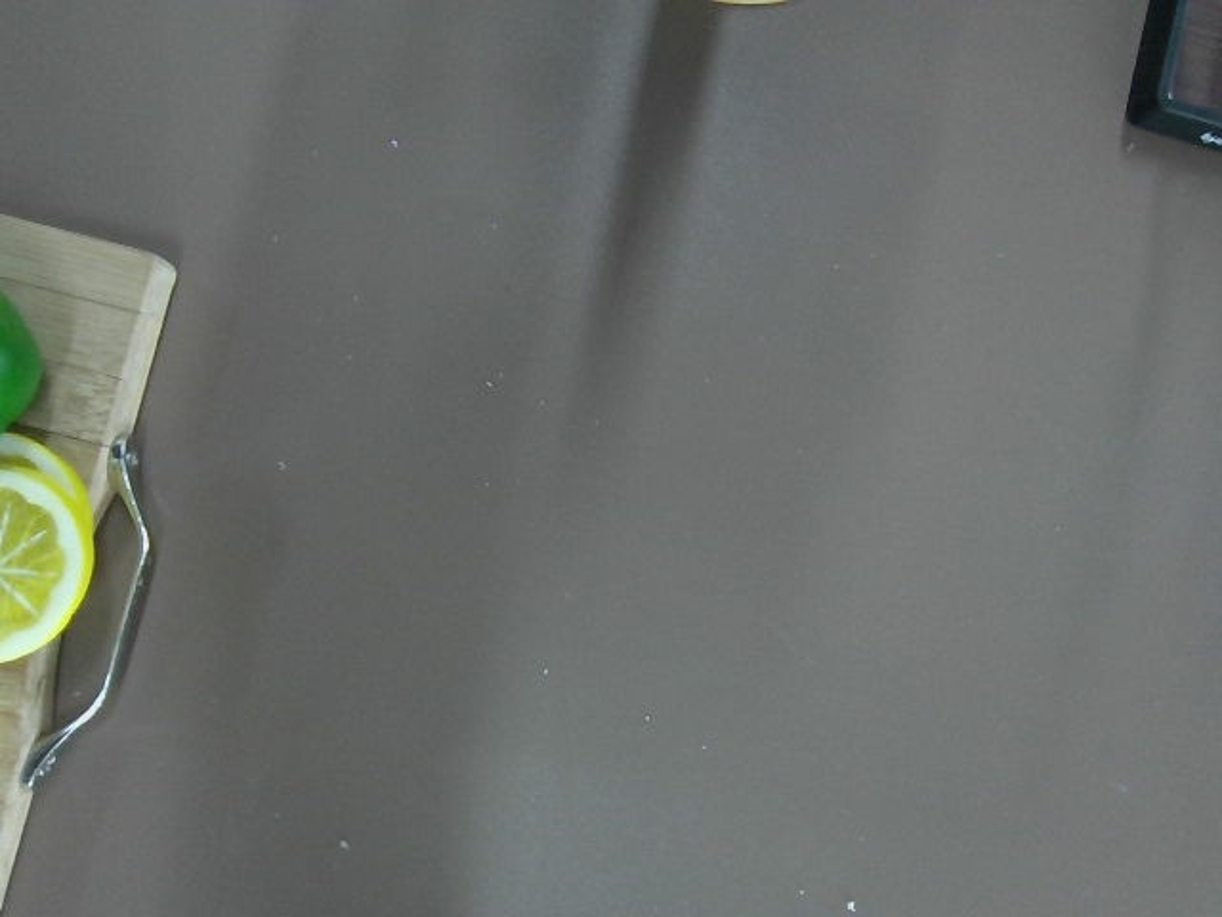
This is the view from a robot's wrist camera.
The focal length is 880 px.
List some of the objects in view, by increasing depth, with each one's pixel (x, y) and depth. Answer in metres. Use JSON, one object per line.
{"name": "green lime", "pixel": [20, 358], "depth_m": 0.259}
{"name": "yellow lemon slice", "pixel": [46, 541], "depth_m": 0.267}
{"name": "yellow lemon slice", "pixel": [16, 449], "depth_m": 0.274}
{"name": "wooden cutting board", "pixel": [94, 310], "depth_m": 0.287}

